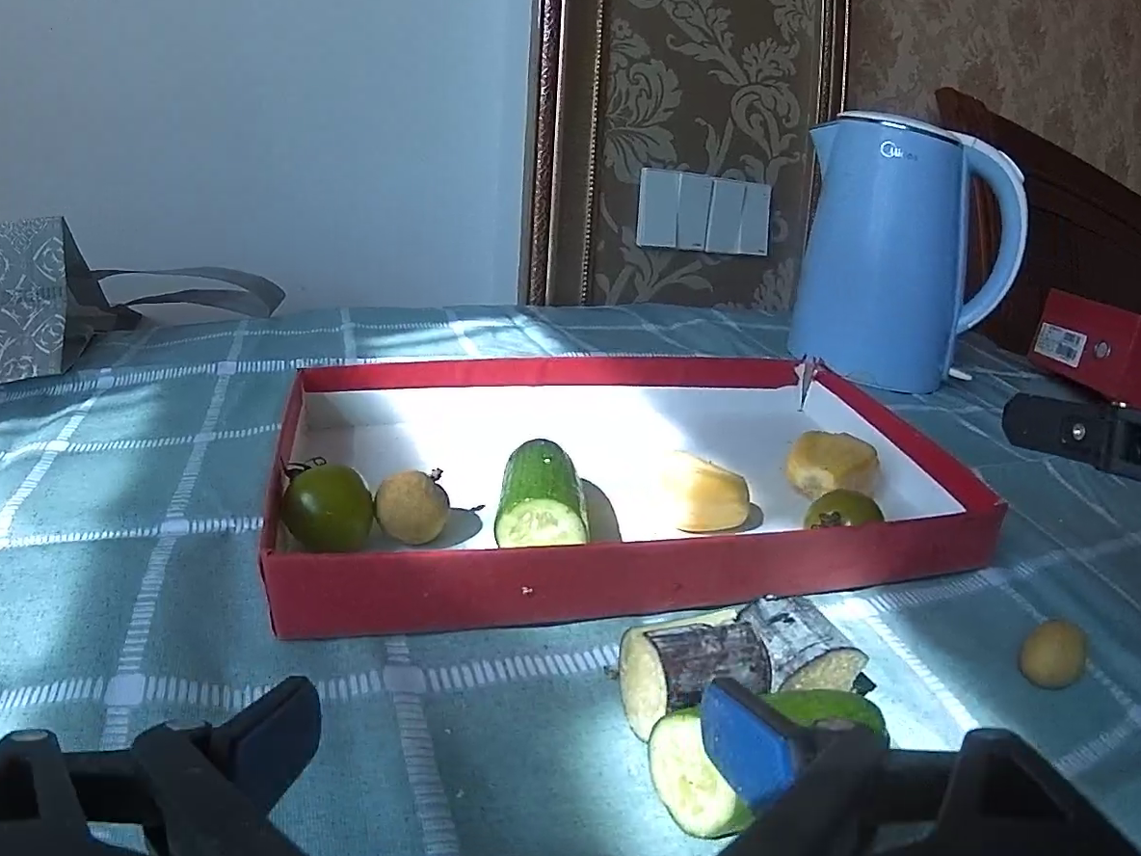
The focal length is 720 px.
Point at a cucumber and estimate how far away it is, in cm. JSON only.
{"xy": [542, 508], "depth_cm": 25.2}
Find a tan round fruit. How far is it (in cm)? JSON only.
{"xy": [413, 508], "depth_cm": 26.7}
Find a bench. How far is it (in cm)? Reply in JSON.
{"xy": [54, 596], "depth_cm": 23.3}
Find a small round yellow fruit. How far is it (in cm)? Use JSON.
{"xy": [1050, 653], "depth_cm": 21.2}
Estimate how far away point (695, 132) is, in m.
0.705
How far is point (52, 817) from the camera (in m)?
0.064
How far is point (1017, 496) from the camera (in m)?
0.366
